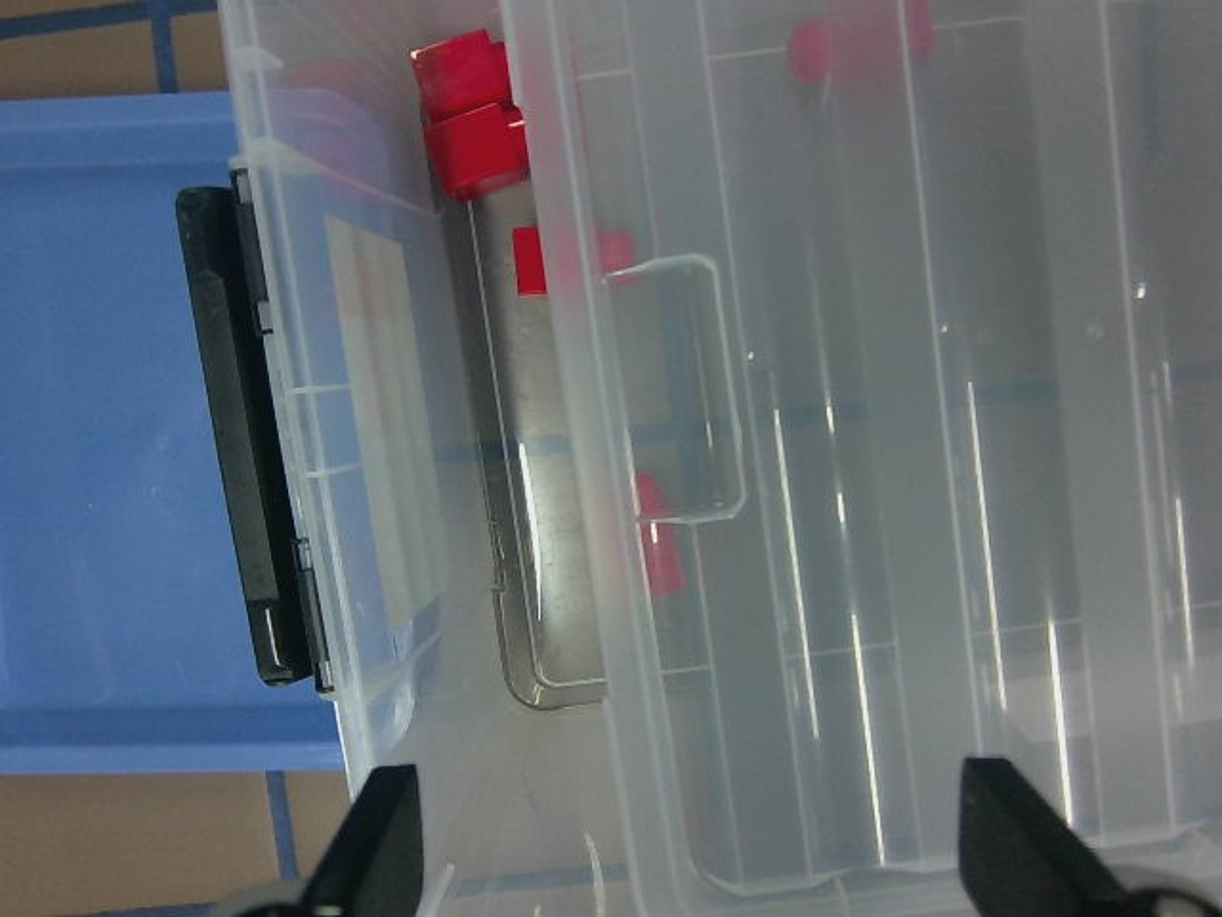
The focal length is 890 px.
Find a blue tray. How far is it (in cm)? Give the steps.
Position in the image: (125, 640)
Endpoints: (160, 97), (170, 769)
Size in pixels = sqrt((170 - 160)**2 + (769 - 97)**2) = 672 px
Actual size ~ 33.6 cm
Depth = focal length * actual size / size in pixels = 890 * 33.6 / 672 = 44.5 cm
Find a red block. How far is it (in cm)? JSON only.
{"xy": [461, 71], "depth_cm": 39.8}
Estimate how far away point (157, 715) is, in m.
0.469
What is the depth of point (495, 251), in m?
0.443
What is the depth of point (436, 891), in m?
0.345
